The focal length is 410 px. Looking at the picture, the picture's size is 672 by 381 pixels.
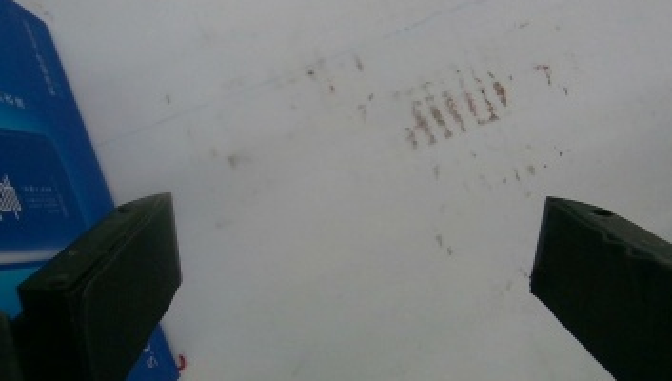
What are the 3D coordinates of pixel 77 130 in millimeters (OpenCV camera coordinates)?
(-160, -37, 243)

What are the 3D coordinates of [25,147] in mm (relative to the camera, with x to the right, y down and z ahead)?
(-149, -20, 187)

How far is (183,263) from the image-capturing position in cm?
26.3

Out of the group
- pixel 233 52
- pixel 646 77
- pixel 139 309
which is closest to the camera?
pixel 139 309

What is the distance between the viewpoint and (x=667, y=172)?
28.7 cm

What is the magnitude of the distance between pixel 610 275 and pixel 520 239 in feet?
0.70

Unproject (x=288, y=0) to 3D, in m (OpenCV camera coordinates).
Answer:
(-0.031, -0.124, 0.266)

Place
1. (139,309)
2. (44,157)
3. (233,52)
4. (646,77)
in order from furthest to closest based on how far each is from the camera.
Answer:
(646,77) → (233,52) → (44,157) → (139,309)

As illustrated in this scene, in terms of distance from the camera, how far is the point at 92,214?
0.744 ft

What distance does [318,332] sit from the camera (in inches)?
10.60

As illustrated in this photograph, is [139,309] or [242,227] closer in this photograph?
[139,309]

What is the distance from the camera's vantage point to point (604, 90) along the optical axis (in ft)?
0.93

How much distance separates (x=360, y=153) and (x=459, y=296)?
11.4 centimetres

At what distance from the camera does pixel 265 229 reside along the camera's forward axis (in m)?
0.27

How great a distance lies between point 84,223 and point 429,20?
0.798ft

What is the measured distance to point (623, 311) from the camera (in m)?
0.07

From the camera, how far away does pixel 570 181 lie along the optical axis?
281mm

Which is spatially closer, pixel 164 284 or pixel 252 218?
pixel 164 284

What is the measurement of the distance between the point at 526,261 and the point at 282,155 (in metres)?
0.17

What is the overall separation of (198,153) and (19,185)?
0.344 ft

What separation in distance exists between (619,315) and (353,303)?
0.675 ft

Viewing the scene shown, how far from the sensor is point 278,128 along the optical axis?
266mm

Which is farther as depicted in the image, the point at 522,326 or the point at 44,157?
the point at 522,326
